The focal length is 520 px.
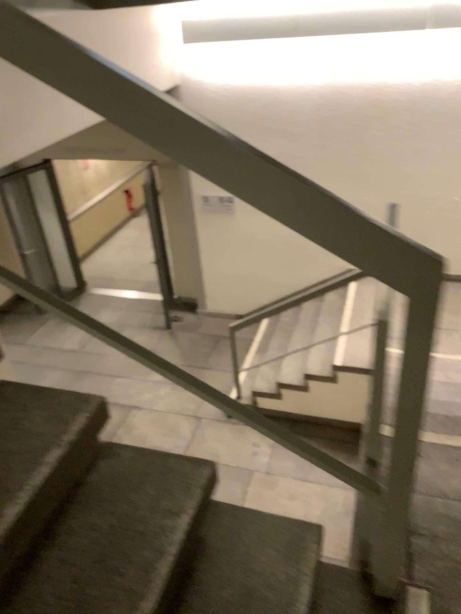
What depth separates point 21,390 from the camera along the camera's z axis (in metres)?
1.40

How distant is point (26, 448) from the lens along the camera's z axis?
120cm

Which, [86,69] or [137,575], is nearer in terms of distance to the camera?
[86,69]

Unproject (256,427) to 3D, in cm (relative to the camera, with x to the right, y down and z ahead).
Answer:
(6, 29, 117)

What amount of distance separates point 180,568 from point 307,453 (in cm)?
43

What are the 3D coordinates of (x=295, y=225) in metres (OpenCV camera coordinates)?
(0.11, -0.13, 0.87)

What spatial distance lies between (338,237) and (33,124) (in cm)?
326

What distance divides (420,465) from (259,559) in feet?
2.96

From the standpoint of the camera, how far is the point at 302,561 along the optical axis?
1.25 meters

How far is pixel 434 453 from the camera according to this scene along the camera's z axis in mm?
1935

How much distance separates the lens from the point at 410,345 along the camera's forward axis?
36.6 inches

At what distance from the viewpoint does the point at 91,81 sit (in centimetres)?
83

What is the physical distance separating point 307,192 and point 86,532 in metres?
0.90

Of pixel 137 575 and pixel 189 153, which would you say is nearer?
pixel 189 153

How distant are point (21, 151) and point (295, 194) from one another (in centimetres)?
315

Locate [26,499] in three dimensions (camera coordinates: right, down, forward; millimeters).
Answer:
(-425, 416, 1078)

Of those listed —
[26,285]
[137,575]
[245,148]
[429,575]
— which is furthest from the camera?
[429,575]

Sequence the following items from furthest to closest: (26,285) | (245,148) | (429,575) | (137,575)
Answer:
(429,575)
(26,285)
(137,575)
(245,148)

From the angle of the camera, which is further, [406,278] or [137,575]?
[137,575]

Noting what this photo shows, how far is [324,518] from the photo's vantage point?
14.1 ft

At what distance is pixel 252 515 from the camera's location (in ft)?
4.43

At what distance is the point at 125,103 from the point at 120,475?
3.01ft

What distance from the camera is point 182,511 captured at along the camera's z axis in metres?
1.23
